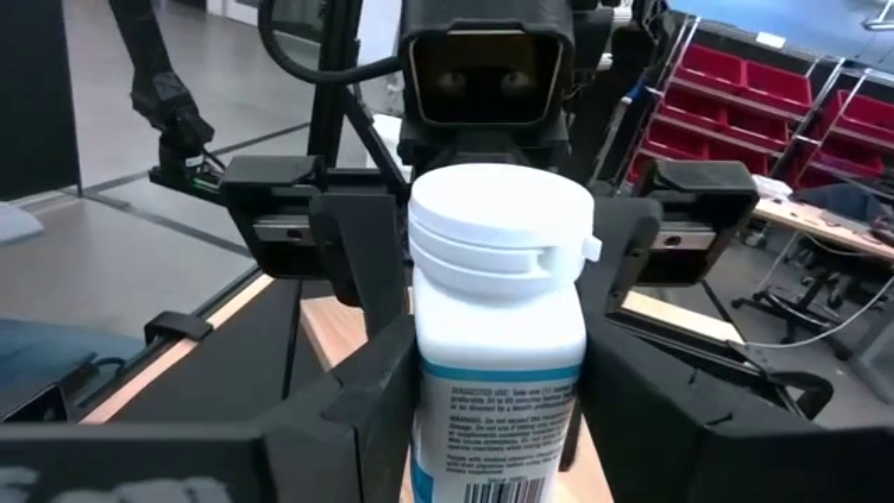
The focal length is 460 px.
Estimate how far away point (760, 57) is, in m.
3.602
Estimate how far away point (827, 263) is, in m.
2.661
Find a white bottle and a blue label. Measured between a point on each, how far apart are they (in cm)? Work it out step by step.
White bottle: pixel (504, 243), depth ≈ 8.3 cm
Blue label: pixel (449, 372), depth ≈ 8.6 cm
Gap in the image plane ≈ 2.6 cm
Depth gap = 8.6 - 8.3 = 0.3 cm
Straight-line distance = sqrt(gap in the image plane^2 + depth gap^2) = sqrt(2.6^2 + 0.3^2) = 2.6 cm
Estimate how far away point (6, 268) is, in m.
1.603
